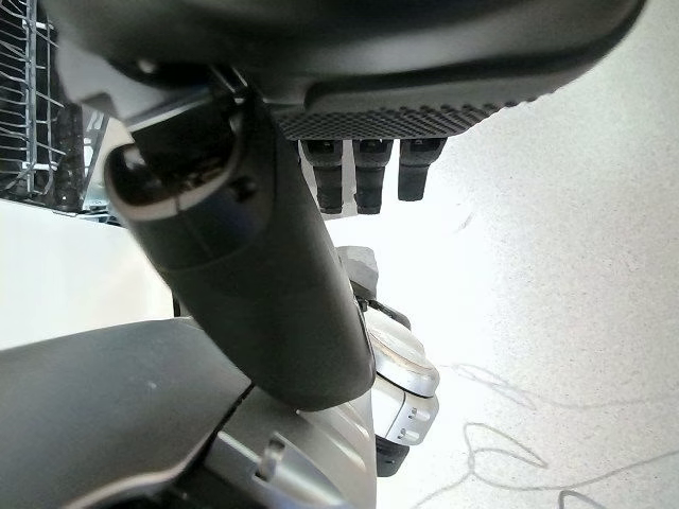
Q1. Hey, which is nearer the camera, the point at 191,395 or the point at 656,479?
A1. point at 191,395

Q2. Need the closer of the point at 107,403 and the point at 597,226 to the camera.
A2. point at 107,403

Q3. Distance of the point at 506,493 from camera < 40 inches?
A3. yes

